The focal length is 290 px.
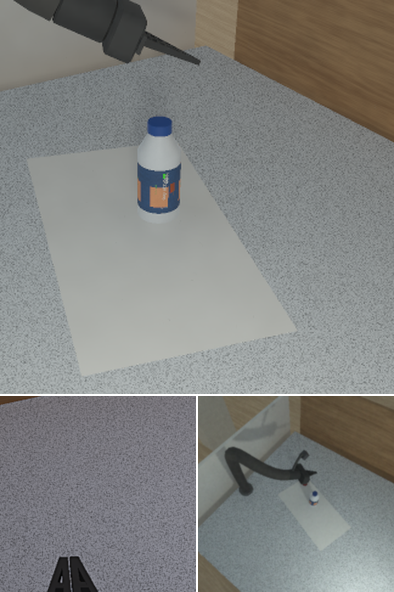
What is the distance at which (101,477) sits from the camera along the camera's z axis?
1.369 ft

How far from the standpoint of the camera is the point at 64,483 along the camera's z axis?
39.3cm

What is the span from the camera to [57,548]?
0.336 m

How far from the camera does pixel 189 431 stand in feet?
1.739

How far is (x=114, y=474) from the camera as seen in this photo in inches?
16.81

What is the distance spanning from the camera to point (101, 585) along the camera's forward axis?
325 mm

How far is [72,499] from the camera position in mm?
382

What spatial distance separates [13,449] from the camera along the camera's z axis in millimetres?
405
